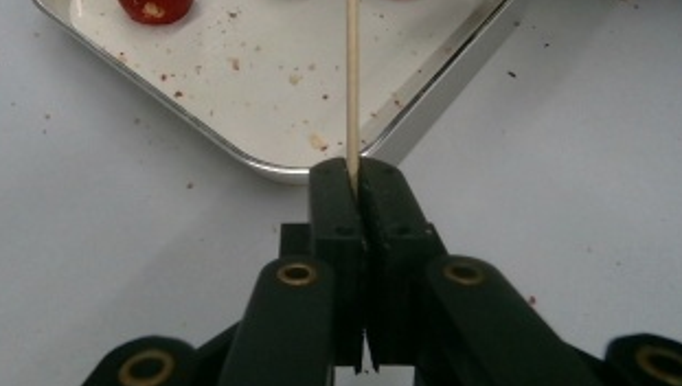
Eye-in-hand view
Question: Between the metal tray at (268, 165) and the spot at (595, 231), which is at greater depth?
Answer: spot at (595, 231)

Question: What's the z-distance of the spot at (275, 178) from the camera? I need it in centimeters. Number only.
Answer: 13.7

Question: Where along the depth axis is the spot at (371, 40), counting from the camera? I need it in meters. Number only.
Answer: 0.183

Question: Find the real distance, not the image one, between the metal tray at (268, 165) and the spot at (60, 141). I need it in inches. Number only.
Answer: 3.0

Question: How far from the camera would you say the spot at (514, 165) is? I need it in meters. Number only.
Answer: 0.165

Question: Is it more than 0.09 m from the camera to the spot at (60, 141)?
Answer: yes

